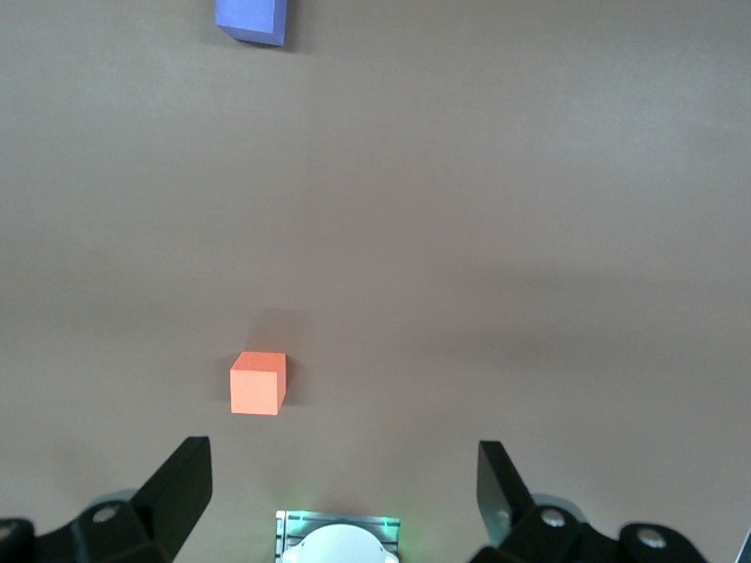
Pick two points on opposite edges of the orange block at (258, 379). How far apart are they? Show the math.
Physical size ≈ 8.3 cm
Opposite edges: (258, 352), (258, 414)
Apparent size = 414 - 352 = 62 px
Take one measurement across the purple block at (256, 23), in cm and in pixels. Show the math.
Physical size ≈ 7.3 cm
Opposite edges: (216, 23), (285, 23)
Apparent size = 285 - 216 = 69 px
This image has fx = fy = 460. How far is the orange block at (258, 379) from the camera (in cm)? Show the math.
Distance = focal length · physical size / apparent size = 460 · 8.3 / 62 = 61.6 cm
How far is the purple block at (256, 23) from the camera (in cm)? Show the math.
Distance = focal length · physical size / apparent size = 460 · 7.3 / 69 = 48.7 cm
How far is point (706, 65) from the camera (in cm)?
54.1
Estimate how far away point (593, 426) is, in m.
0.679
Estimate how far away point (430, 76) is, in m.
0.538
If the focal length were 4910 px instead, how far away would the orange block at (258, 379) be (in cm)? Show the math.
Distance = focal length · physical size / apparent size = 4910 · 8.3 / 62 = 657.3 cm
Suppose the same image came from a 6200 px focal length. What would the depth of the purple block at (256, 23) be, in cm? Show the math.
Distance = focal length · physical size / apparent size = 6200 · 7.3 / 69 = 655.9 cm
